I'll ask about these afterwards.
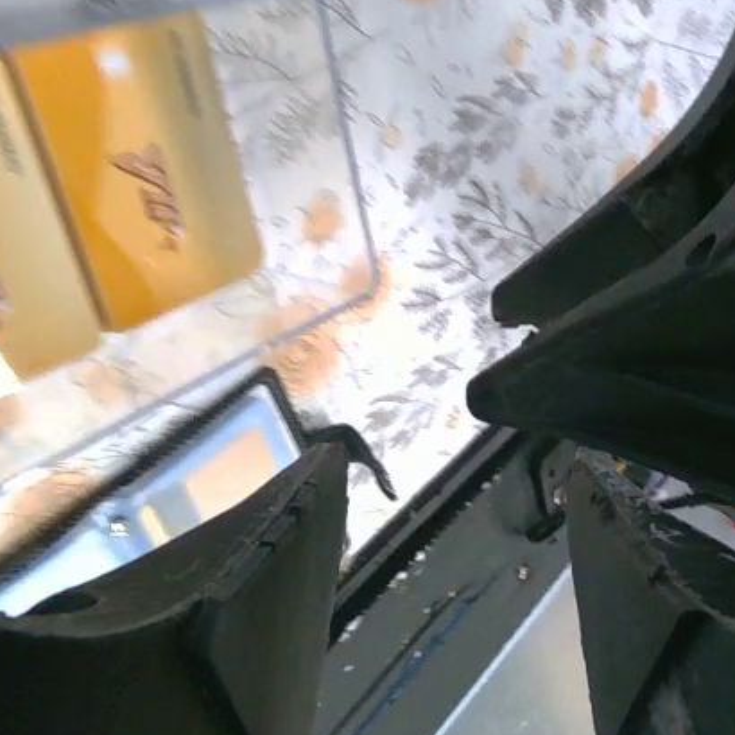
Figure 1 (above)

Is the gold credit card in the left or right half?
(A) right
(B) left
B
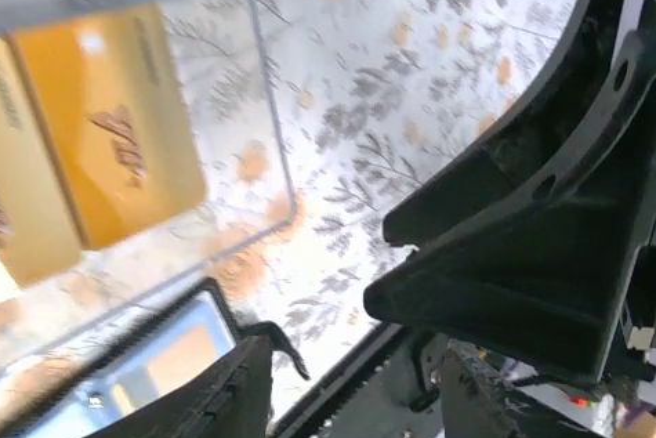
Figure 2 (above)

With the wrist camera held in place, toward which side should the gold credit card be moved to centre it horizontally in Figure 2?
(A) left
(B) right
B
